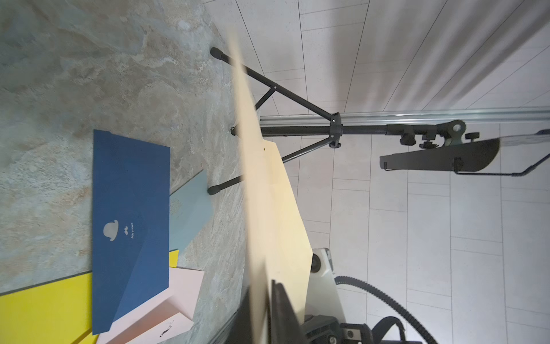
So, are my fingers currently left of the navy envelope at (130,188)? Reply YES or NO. NO.
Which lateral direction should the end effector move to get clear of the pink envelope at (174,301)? Right.
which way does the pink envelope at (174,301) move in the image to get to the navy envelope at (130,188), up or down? Up.
